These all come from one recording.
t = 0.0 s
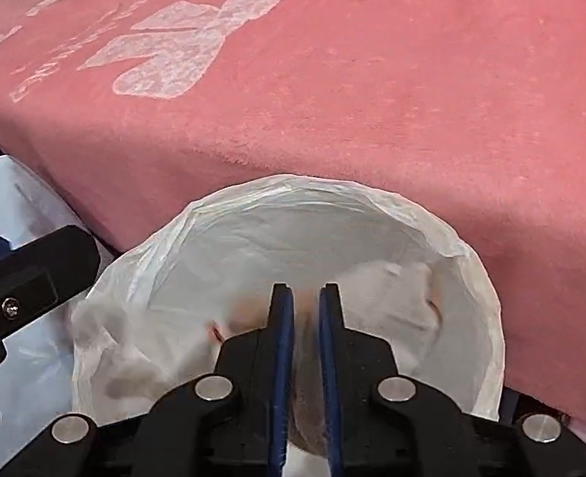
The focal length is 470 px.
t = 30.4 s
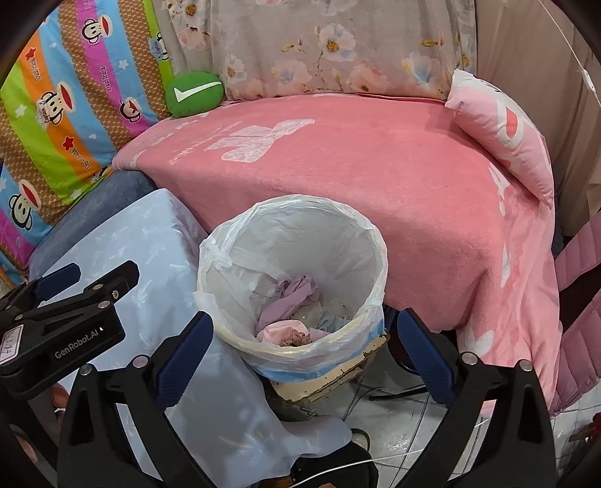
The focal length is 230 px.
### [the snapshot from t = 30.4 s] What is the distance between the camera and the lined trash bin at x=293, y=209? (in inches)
14.6 inches

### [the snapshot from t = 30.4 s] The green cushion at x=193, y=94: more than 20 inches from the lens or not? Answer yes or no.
yes

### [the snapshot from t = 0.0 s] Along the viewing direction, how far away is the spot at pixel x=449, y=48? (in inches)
13.7 inches

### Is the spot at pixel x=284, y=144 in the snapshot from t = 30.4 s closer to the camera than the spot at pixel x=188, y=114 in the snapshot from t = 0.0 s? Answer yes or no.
no

